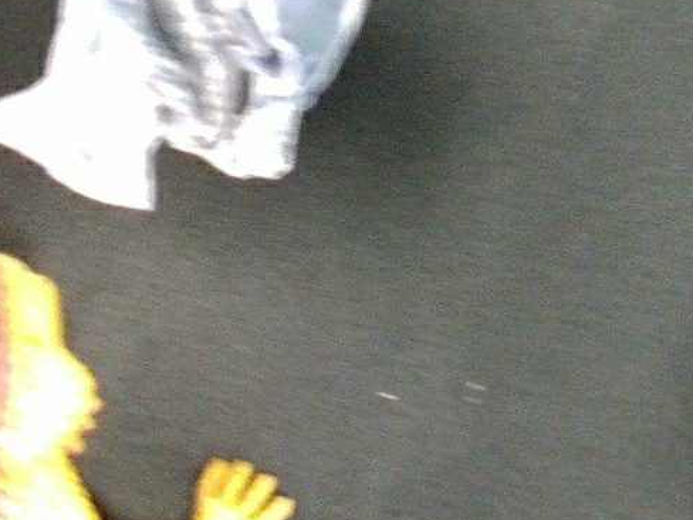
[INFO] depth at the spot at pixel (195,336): 21.5 cm
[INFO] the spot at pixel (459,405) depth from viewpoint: 21.3 cm
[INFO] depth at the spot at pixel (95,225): 21.5 cm
